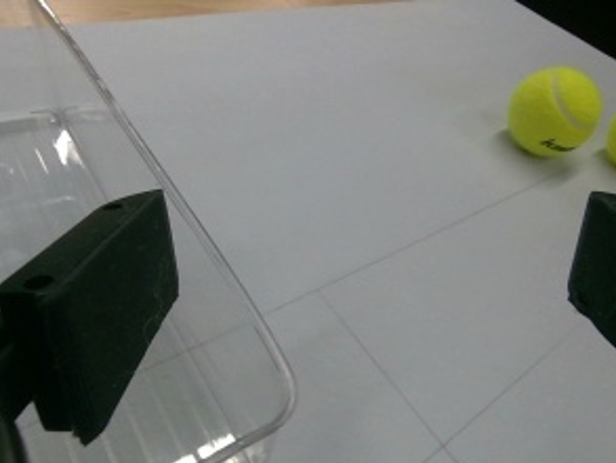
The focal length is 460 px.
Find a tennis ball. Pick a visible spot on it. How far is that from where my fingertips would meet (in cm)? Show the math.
Where the fingertips would meet: at (364, 232), depth ≈ 10.8 cm
Tennis ball: at (556, 99), depth ≈ 32.5 cm
Forward = object depth - fingertip depth = 32.5 - 10.8 = 21.7 cm
Right of the fingertips ≈ 14.6 cm
Down from the fingertips ≈ -10.5 cm
Total distance = sqrt(forward^2 + right^2 + down^2) = sqrt(21.7^2 + 14.6^2 + (-10.5)^2) = 28.2 cm
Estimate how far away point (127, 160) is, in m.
0.18
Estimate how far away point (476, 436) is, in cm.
19.5
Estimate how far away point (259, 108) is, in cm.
32.5
